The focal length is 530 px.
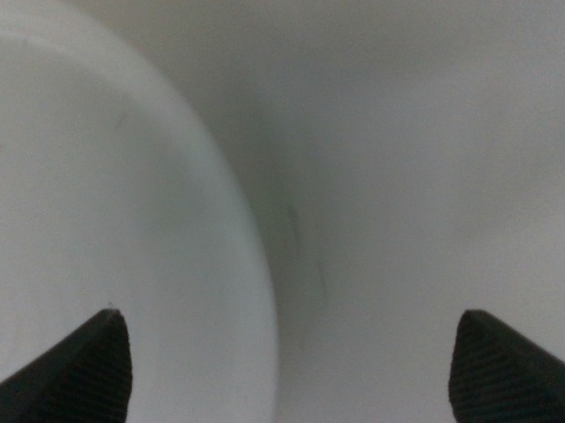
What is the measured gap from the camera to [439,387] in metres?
0.151

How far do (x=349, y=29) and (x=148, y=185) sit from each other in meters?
0.072

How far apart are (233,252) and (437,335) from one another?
0.201 feet

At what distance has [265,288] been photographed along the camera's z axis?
0.501ft

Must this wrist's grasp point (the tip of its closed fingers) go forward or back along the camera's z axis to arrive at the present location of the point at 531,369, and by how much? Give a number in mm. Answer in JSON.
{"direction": "back", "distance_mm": 28}

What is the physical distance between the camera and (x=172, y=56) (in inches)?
5.95

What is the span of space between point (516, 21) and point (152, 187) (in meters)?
0.110

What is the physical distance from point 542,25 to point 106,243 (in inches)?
5.33

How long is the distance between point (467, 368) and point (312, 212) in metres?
0.059

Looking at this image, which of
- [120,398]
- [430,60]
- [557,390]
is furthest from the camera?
[430,60]

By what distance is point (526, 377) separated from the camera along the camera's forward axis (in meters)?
0.091

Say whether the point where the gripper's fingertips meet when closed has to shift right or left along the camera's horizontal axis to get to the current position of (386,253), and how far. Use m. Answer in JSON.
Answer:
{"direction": "right", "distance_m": 0.028}

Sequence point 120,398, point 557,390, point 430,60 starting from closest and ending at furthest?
point 557,390 → point 120,398 → point 430,60

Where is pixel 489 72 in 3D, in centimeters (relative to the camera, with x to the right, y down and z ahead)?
(5.6, -3.8, 14.8)

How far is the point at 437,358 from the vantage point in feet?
0.496

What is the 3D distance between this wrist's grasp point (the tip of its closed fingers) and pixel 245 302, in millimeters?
36

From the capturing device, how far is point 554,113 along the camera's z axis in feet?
0.482

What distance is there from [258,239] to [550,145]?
0.271 feet

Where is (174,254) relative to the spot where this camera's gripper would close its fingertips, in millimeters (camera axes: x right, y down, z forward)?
(-32, -20, 35)

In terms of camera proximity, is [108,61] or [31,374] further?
[108,61]

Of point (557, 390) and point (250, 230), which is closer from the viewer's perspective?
point (557, 390)

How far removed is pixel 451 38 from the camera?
0.487ft

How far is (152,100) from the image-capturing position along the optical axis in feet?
0.499

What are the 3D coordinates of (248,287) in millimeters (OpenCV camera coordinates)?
(-10, 22, 152)

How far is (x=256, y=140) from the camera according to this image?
0.151 meters

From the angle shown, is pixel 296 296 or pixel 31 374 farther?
pixel 296 296

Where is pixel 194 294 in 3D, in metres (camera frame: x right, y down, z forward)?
(-0.026, 0.024, 0.153)
